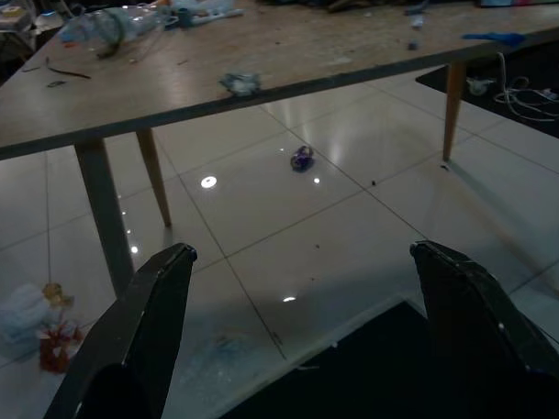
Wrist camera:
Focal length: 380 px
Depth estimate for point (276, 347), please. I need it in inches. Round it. 37
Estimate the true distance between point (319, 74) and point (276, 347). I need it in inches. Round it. 27
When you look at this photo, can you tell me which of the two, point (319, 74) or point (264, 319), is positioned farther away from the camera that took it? point (264, 319)
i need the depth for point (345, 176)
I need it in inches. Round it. 56
